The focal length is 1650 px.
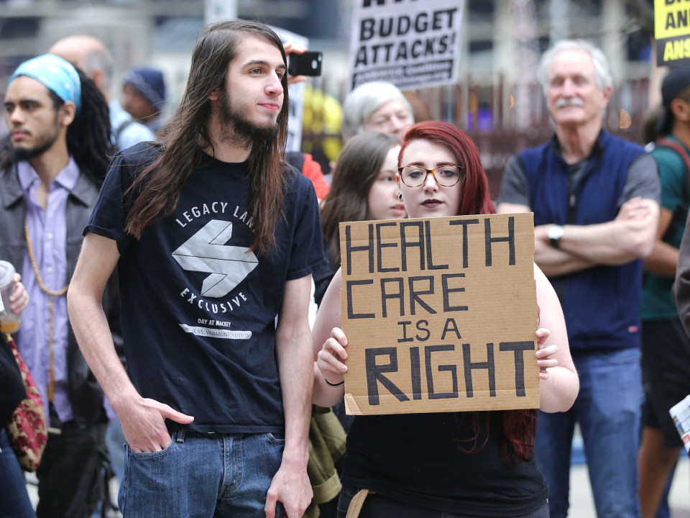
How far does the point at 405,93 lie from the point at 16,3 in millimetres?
43395

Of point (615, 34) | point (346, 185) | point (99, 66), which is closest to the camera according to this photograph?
point (346, 185)

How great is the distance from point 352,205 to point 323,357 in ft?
7.71

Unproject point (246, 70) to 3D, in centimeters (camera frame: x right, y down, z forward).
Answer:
(-30, -57, 503)

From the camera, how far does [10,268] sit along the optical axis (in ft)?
20.4

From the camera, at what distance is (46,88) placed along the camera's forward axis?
7.63 m

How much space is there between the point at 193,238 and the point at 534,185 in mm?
3512

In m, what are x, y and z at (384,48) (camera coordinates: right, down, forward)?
(0.25, -1.32, 10.41)

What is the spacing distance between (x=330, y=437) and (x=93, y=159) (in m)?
2.52

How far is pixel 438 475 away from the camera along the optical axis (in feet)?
15.4

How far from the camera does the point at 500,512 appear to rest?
463cm

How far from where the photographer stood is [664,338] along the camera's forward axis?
27.6 ft

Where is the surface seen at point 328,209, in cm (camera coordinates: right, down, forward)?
(-7, -21, 711)

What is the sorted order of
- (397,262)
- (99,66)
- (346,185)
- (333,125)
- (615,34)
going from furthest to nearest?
(333,125) > (615,34) > (99,66) > (346,185) > (397,262)

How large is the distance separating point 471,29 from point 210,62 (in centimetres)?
4355

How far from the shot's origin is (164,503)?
471cm

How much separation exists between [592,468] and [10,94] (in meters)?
3.17

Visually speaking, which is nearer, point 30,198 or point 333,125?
point 30,198

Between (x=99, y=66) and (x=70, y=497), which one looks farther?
(x=99, y=66)

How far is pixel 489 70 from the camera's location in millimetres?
46469

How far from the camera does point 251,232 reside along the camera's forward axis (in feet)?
16.5

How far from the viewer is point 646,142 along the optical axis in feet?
35.0

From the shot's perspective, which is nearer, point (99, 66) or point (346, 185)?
point (346, 185)
